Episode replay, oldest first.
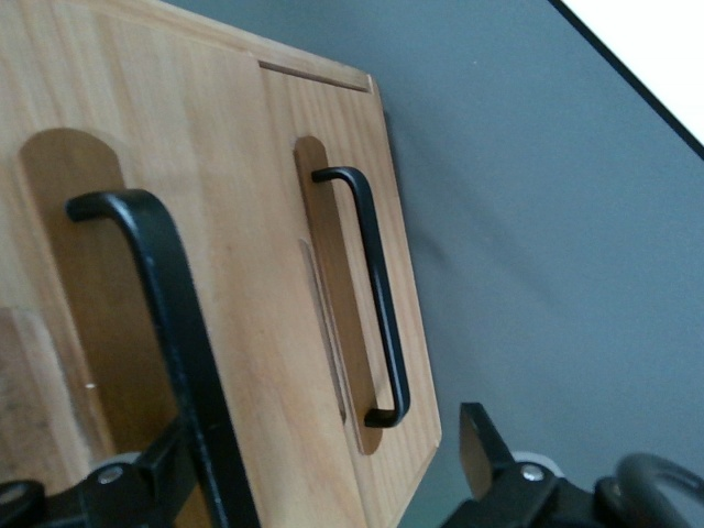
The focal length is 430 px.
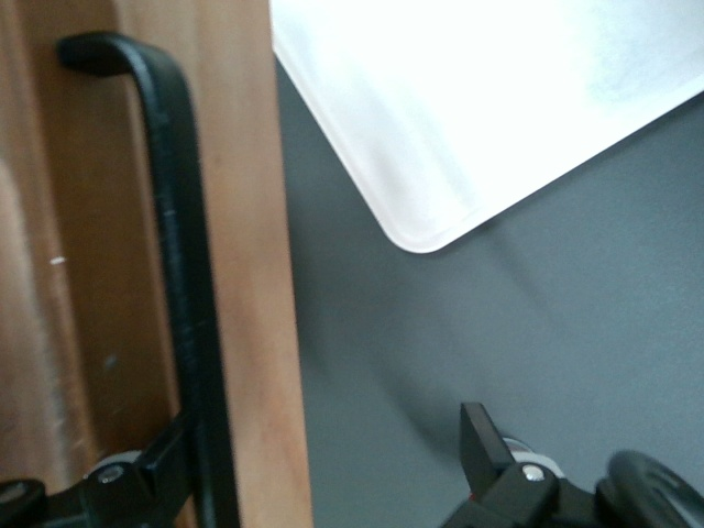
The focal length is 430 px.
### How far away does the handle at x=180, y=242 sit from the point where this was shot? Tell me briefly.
111 mm or so.

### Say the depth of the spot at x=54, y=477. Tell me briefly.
126 mm or so.

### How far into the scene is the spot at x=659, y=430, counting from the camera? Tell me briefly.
About 312 mm.

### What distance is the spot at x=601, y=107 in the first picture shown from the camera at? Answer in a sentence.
Its depth is about 292 mm.

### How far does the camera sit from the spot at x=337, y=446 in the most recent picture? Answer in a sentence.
It's about 430 mm away.

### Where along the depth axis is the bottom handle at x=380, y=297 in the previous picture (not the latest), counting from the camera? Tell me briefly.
Close to 260 mm.

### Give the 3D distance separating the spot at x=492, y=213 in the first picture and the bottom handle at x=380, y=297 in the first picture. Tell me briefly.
Around 142 mm, point to point.

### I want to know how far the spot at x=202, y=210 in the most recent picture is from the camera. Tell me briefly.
Roughly 118 mm.

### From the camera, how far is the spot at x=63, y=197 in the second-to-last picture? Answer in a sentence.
It's 122 mm away.

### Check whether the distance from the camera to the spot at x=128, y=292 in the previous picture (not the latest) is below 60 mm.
No

